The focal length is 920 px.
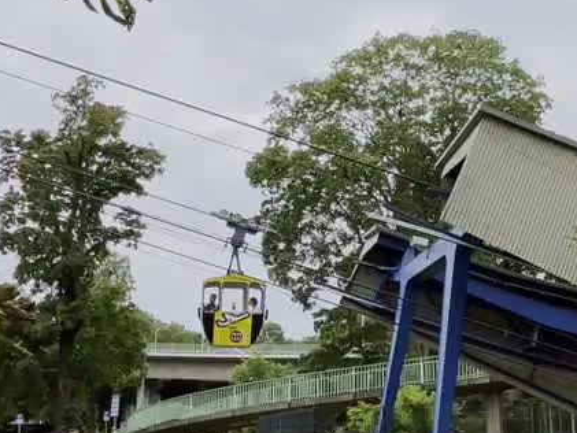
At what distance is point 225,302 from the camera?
1892 cm

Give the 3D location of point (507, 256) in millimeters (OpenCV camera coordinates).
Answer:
(3878, 714, 15791)

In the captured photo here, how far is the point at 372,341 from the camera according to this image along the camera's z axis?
1374 inches

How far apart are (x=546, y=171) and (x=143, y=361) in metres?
35.7

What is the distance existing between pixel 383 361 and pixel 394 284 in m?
14.5

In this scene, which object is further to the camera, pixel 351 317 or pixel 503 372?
pixel 351 317

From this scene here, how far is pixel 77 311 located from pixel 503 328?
929 inches

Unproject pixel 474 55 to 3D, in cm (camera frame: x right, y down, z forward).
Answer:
(622, -532, 2990)

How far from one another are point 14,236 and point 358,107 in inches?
648

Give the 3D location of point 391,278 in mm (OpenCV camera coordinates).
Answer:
(2324, 1385, 20204)

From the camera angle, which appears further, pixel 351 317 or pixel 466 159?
pixel 351 317

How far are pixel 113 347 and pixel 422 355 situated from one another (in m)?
15.5

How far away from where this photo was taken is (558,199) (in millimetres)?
15625

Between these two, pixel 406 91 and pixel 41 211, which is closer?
pixel 406 91

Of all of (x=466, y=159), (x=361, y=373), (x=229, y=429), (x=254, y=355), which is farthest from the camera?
(x=254, y=355)

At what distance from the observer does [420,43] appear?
30652 millimetres

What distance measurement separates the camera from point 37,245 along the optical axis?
128 feet

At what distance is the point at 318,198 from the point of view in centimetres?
3019

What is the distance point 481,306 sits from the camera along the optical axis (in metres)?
18.1

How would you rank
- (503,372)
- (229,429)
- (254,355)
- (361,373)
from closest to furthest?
(503,372), (361,373), (229,429), (254,355)

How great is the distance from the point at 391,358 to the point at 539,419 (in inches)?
528

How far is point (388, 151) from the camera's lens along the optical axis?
2913 cm

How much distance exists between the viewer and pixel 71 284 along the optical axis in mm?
39554
